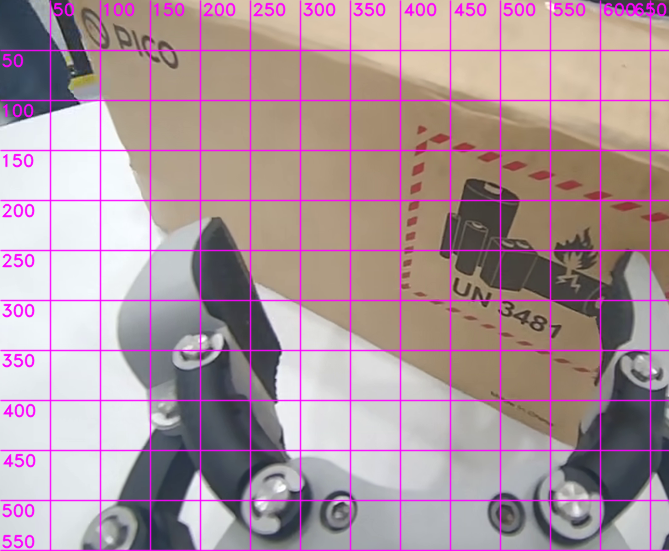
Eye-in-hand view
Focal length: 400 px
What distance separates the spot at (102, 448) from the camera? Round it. 0.22 m
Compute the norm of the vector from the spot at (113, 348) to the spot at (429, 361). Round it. 0.17 m
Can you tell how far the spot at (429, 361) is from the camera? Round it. 0.21 m
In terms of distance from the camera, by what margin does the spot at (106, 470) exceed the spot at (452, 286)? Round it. 0.05 m
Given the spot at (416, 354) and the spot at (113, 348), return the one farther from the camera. The spot at (113, 348)
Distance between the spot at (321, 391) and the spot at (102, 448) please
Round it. 0.10 m
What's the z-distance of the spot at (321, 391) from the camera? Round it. 0.23 m
